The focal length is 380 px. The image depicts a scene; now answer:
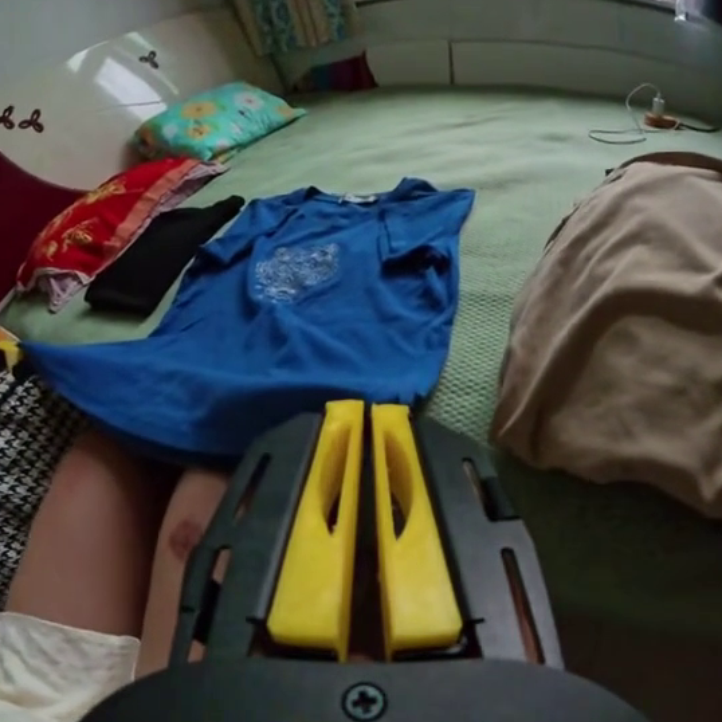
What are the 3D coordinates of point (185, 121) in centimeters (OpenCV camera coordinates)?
(-65.4, -91.6, 119.3)

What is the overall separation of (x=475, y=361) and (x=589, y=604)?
10.88 inches

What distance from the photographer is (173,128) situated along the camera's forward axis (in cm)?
116.7

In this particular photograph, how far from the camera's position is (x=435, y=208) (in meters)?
0.621

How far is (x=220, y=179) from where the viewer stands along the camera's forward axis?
111.2 centimetres

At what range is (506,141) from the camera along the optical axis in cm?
85.9

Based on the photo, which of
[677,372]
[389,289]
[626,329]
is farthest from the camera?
[389,289]

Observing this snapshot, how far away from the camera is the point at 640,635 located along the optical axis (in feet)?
0.799

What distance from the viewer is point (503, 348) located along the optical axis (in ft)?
1.298

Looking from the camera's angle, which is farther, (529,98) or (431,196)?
(529,98)

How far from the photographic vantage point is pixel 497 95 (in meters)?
1.280

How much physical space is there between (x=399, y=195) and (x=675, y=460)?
0.628 metres

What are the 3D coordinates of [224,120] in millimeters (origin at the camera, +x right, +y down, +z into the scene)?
(-521, -935, 1253)

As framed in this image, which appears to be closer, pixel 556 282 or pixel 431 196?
pixel 556 282

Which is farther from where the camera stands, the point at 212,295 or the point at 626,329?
the point at 212,295

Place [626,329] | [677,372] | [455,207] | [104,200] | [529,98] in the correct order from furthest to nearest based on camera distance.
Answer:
[529,98] → [104,200] → [455,207] → [626,329] → [677,372]

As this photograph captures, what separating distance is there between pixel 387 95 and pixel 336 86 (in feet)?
1.483

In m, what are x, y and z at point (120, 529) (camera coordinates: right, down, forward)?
(-0.261, 0.169, 0.326)

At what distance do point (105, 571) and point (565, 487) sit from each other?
0.463 meters

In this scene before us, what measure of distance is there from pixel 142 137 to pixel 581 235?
5.168 ft

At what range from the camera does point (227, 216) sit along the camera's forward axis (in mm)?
798

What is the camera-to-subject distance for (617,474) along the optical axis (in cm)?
17.9

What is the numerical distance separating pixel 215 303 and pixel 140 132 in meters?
1.179
